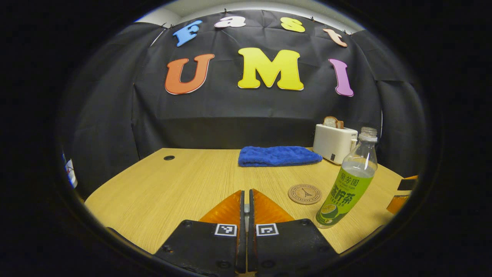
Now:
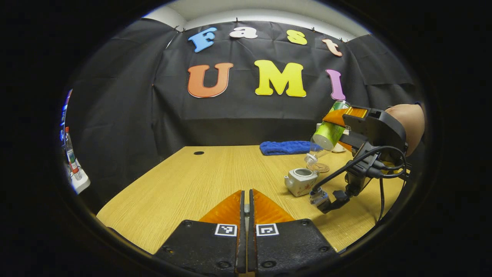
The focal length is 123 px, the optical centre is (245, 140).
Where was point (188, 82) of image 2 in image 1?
[166, 79]
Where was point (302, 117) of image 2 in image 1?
[297, 116]
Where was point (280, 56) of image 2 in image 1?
[271, 43]
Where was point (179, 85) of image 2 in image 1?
[157, 83]
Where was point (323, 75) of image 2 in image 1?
[325, 66]
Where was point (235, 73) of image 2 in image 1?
[215, 65]
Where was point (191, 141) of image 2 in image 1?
[169, 142]
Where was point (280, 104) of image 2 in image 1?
[269, 99]
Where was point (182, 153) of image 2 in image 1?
[156, 156]
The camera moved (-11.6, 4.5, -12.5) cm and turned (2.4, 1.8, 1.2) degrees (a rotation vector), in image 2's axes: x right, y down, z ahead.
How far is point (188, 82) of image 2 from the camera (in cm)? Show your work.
Match in image 1: (166, 79)
Lens distortion: too large to triangulate
Depth ≈ 64.4 cm
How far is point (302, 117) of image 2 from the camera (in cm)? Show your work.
Match in image 1: (297, 116)
Lens distortion: too large to triangulate
Depth ≈ 67.1 cm
